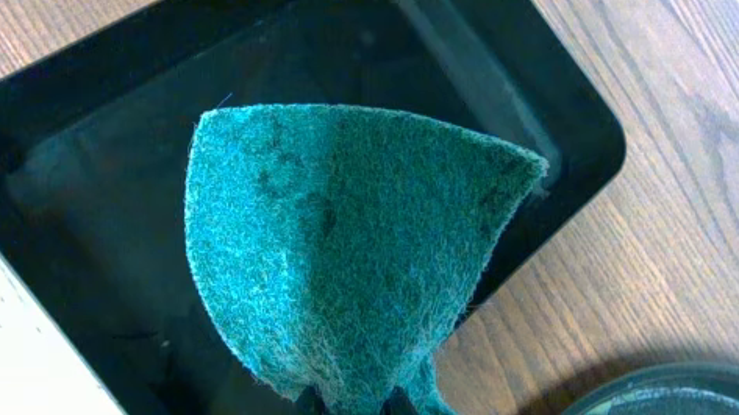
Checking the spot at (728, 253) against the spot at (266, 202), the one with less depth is the spot at (266, 202).
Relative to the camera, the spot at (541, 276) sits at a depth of 28.8 cm.
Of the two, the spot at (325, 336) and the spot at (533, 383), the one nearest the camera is the spot at (325, 336).
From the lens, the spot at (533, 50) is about 28.3 cm away.
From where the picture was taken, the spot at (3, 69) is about 22.1 cm away.
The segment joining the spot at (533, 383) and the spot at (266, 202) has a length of 23.4 cm.
